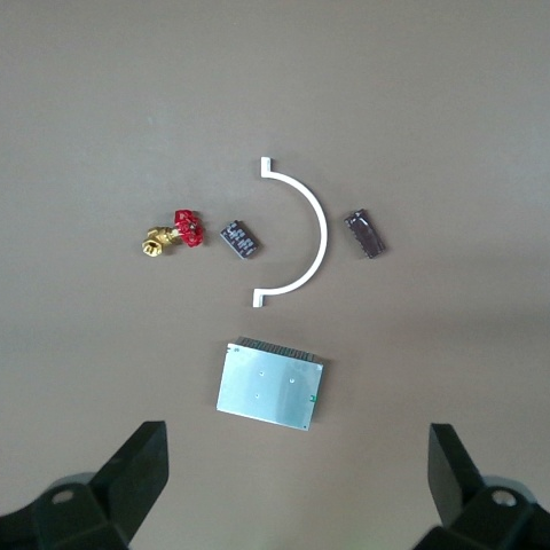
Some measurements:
Give the two-axis move, ignoring depth, that centers the gripper on the small black capacitor @ (x=240, y=240). Use cm. Return JSON. Use signs: + is right and up. Answer: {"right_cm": -10.2, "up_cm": 7.7}
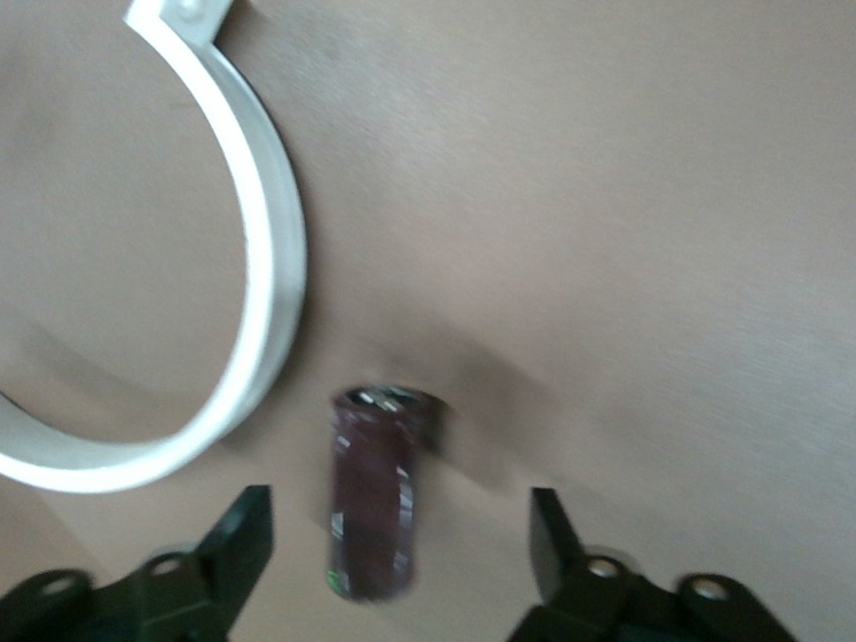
Give the two-axis move, ignoring depth, that centers the gripper on the dark maroon capacitor @ (x=375, y=495). Use cm. Return JSON. Count right and up as positive. Answer: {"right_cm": -0.7, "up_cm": 1.2}
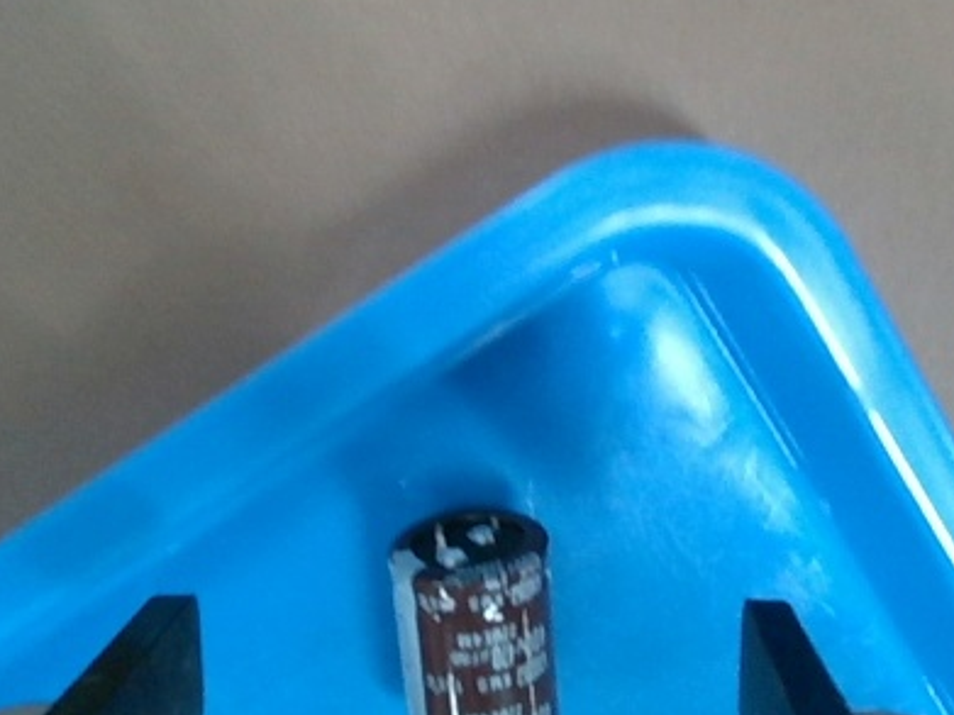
Give the two-axis move, ignoring depth, that centers the gripper on the capacitor @ (x=474, y=657). Use cm. Return JSON. Count right and up as positive. Answer: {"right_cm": 0.0, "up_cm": -0.3}
